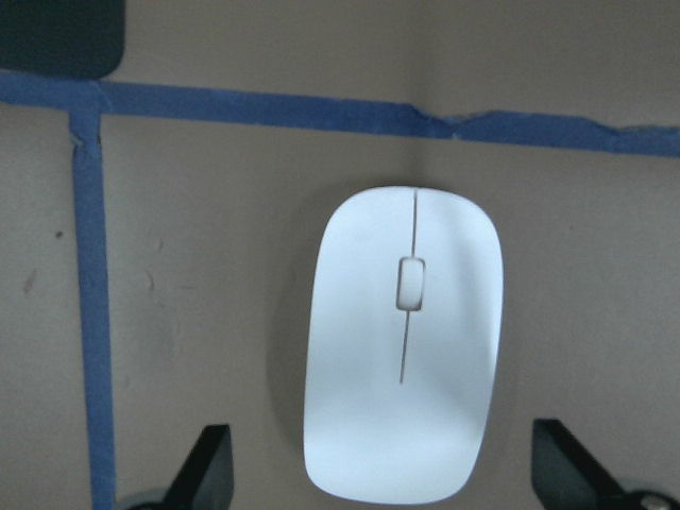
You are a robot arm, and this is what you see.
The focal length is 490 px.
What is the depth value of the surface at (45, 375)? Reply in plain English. Depth: 17.7 cm.
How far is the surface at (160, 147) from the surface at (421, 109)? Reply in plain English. My estimate is 8.2 cm.
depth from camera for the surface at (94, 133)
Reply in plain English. Around 15.5 cm.
